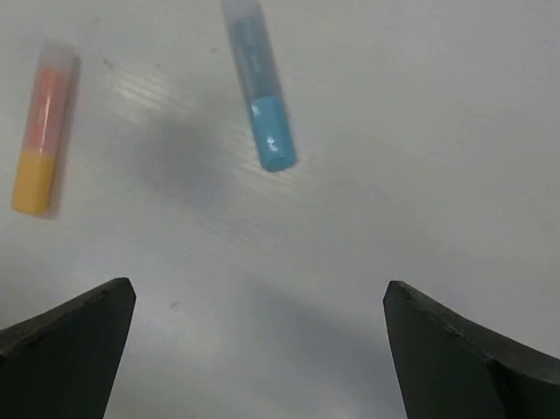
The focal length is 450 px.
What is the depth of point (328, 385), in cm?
30.9
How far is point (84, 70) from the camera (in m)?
0.318
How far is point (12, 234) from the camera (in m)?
0.329
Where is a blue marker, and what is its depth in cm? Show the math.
Location: (247, 35)
Opposite edges: (241, 85), (277, 77)
Size in the image = √((277 − 241)² + (85 − 77)²) = 37 px
True size ≈ 2.5 cm
Depth = focal length × true size / size in the image = 450 × 2.5 / 37 = 30.4 cm
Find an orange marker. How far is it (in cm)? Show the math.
Location: (54, 75)
Opposite edges: (28, 212), (60, 44)
Size in the image = √((60 − 28)² + (212 − 44)²) = 171 px
True size ≈ 12.2 cm
Depth = focal length × true size / size in the image = 450 × 12.2 / 171 = 32.1 cm
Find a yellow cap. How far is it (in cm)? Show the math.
Location: (33, 178)
Opposite edges: (28, 212), (39, 150)
Size in the image = √((39 − 28)² + (212 − 150)²) = 63 px
True size ≈ 4.4 cm
Depth = focal length × true size / size in the image = 450 × 4.4 / 63 = 31.4 cm
